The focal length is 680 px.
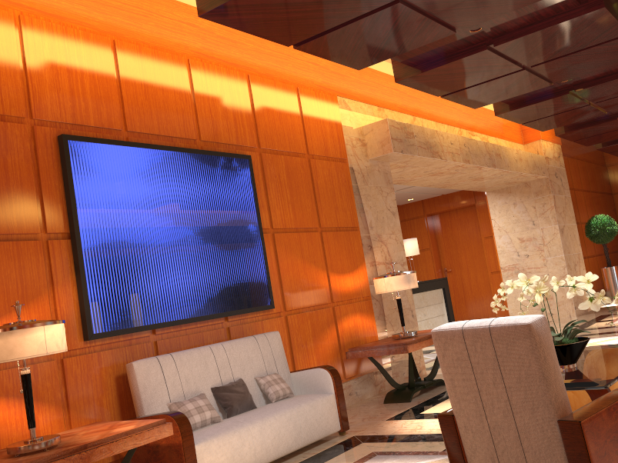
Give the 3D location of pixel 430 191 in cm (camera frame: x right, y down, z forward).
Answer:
(250, -83, 1393)

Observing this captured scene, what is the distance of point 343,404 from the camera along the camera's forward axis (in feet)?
18.6

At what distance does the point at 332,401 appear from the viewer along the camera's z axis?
5.58 meters

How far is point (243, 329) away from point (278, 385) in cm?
70

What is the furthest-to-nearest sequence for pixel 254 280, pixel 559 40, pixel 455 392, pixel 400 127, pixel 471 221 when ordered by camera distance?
pixel 471 221 → pixel 400 127 → pixel 559 40 → pixel 254 280 → pixel 455 392

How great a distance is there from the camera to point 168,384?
485 cm

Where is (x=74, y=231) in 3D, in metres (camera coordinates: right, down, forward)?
(-1.62, 0.00, 4.76)

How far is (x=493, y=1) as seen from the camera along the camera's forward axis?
215 inches

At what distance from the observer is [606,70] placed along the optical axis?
8.44 metres

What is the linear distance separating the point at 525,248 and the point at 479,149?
3743mm

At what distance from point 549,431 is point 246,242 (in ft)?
13.0

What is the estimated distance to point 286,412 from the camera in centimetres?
514

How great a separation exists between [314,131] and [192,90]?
178cm

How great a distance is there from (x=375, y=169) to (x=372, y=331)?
81.3 inches

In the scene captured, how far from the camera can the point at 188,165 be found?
5.77 metres

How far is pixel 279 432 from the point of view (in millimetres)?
4995

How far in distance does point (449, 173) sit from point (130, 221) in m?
6.52

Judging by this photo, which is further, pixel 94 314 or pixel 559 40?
pixel 559 40

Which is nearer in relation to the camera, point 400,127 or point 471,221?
point 400,127

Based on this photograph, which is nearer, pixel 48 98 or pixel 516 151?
pixel 48 98

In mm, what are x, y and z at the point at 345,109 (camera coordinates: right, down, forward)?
(435, -1464, 8171)

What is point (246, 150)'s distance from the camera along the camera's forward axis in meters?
6.52

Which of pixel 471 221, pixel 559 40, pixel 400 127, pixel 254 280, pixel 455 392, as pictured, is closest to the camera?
pixel 455 392
